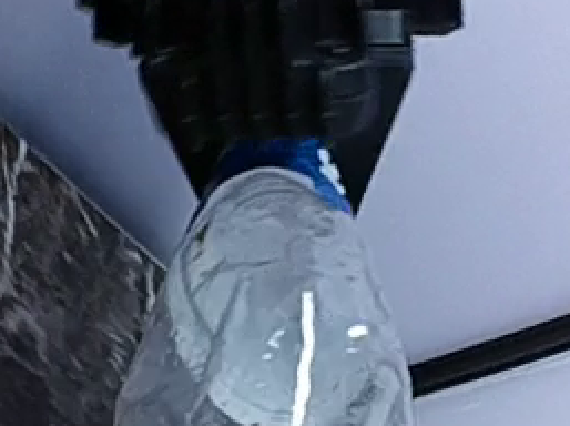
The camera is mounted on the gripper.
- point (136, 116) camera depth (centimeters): 60.0
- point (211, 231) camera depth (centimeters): 13.7
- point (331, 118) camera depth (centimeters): 11.1
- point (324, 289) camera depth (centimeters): 12.2
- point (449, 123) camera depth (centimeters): 61.1
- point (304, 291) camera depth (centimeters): 12.1
